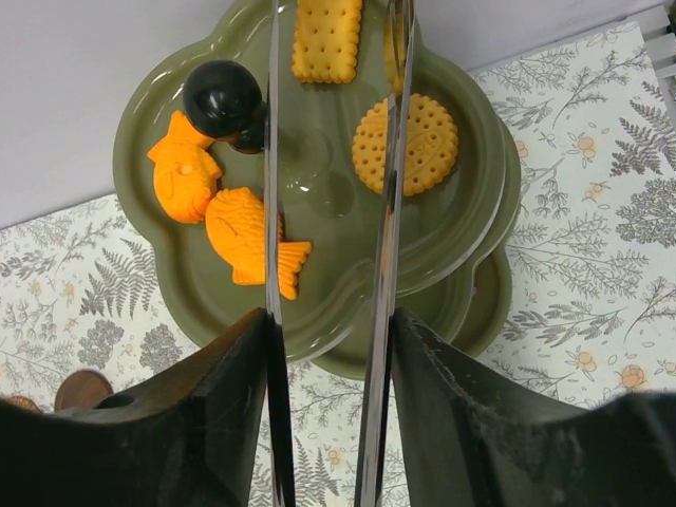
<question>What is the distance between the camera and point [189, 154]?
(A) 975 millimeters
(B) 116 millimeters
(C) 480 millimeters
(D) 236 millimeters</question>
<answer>(D)</answer>
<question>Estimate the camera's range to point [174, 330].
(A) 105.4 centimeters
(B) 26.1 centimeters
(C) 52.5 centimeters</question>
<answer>(C)</answer>
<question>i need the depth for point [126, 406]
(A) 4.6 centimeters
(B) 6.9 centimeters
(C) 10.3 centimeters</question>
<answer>(B)</answer>
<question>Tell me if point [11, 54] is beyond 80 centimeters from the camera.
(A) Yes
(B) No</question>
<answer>(B)</answer>
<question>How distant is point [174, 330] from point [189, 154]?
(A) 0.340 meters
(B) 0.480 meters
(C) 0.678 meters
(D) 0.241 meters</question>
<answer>(A)</answer>
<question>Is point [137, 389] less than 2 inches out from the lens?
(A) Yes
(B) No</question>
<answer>(B)</answer>
